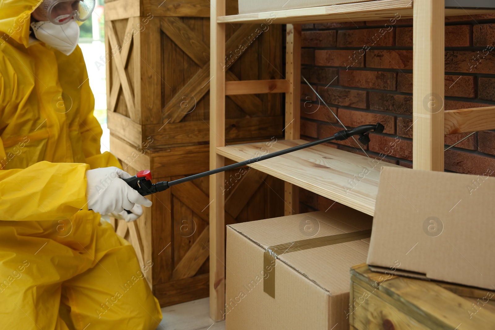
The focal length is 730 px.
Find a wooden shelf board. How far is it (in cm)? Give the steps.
Pixel: (317, 170)
Edge pixels: (217, 147), (376, 185)
Size in the image = √((376 − 217)² + (185 − 147)²) = 163 px
True size ≈ 39.1 cm
Distance = focal length × true size / size in the image = 730 × 39.1 / 163 = 175.1 cm
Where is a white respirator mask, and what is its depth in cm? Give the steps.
Pixel: (58, 34)
Edge pixels: (31, 27), (78, 40)
Size in the image = √((78 − 31)² + (40 − 27)²) = 49 px
True size ≈ 12.1 cm
Distance = focal length × true size / size in the image = 730 × 12.1 / 49 = 180.3 cm
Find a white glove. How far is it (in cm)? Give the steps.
Pixel: (111, 191)
Edge pixels: (88, 181), (150, 206)
Size in the image = √((150 − 88)² + (206 − 181)²) = 67 px
True size ≈ 15.7 cm
Distance = focal length × true size / size in the image = 730 × 15.7 / 67 = 171.1 cm
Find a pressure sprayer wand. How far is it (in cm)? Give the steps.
Pixel: (153, 188)
Edge pixels: (133, 188), (383, 126)
Size in the image = √((383 − 133)² + (188 − 126)²) = 258 px
True size ≈ 59.4 cm
Distance = focal length × true size / size in the image = 730 × 59.4 / 258 = 168.1 cm
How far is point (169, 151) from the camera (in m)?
2.154
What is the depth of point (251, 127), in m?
2.271
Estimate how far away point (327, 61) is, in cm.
211.9
